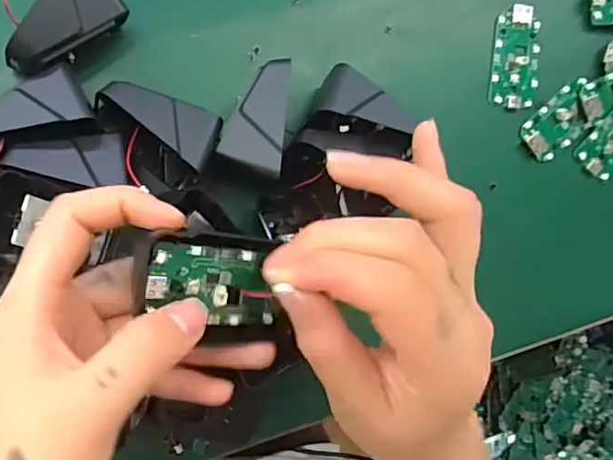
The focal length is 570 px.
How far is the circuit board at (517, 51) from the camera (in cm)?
36.3
